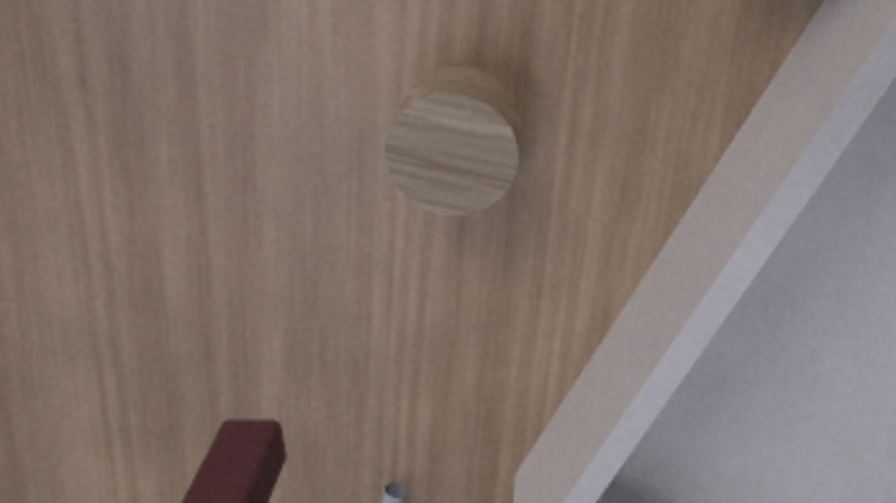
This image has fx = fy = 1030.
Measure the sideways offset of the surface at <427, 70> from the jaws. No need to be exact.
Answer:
Left: 0.04 m
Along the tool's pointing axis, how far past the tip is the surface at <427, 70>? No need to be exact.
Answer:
0.12 m
